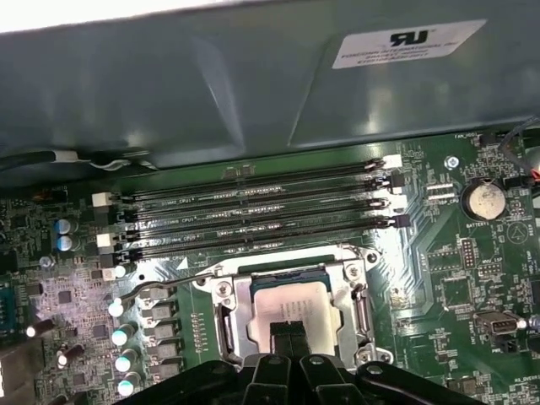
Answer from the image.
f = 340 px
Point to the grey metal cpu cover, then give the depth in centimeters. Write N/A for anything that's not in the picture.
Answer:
(229, 318), 17.7 cm
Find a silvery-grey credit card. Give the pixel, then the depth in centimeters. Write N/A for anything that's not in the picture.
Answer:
N/A
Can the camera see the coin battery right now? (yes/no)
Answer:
Yes
